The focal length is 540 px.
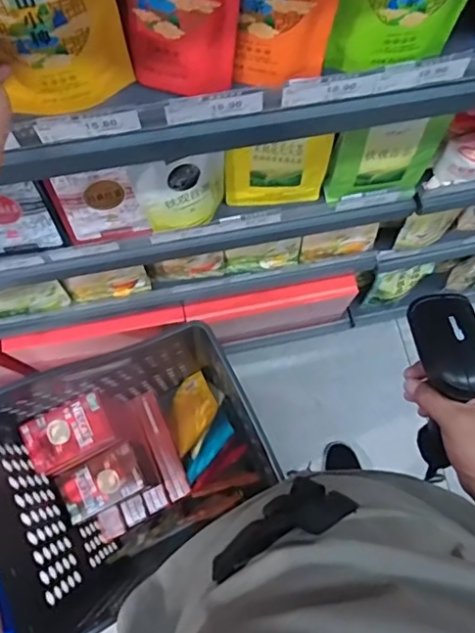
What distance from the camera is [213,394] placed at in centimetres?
129.1

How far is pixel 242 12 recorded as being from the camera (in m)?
0.486

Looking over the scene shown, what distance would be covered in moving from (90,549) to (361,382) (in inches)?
30.01

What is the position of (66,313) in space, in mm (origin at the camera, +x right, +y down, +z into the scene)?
(-328, -8, 1059)

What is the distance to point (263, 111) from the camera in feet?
1.828

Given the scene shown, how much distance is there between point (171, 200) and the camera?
29.74 inches

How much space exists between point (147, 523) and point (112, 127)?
3.192 ft

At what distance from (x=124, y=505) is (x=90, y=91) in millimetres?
944

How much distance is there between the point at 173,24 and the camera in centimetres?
48.5

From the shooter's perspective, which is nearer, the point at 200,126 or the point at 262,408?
the point at 200,126

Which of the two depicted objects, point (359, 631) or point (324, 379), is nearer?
point (359, 631)

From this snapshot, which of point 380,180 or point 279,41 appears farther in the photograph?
point 380,180

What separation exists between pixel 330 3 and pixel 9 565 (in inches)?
34.25

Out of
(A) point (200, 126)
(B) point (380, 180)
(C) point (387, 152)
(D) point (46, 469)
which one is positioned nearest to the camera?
(A) point (200, 126)

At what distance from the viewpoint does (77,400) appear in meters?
1.094

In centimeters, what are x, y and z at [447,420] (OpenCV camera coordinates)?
(18.5, 9.0, 48.6)

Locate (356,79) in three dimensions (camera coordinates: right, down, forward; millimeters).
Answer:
(122, -244, 535)

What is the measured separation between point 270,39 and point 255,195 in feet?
1.124

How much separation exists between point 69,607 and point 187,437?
400mm

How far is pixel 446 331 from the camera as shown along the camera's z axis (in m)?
0.497

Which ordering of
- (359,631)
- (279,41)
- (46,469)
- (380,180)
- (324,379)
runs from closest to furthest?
(359,631)
(279,41)
(380,180)
(46,469)
(324,379)

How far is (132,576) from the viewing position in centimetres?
110.2

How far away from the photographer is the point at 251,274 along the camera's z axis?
109.2cm
